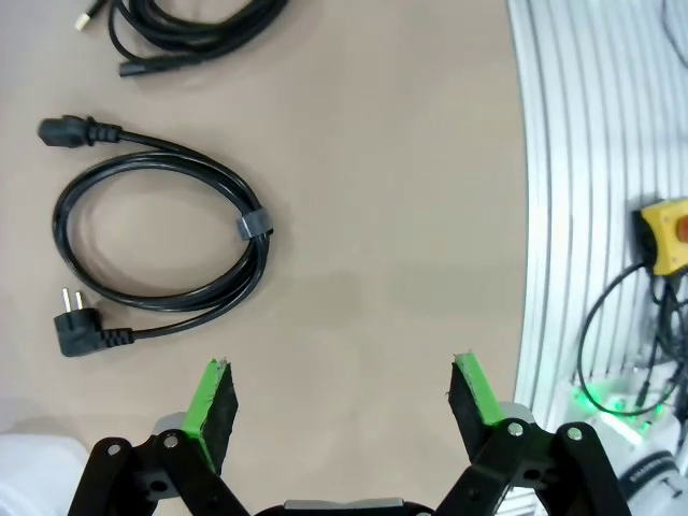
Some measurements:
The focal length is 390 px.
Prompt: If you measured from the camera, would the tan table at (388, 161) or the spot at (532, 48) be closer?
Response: the tan table at (388, 161)

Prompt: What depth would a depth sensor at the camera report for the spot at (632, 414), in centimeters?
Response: 38.1 centimeters

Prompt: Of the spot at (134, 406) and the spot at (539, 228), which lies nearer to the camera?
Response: the spot at (134, 406)

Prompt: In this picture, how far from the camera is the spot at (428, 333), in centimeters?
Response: 25.2 centimeters

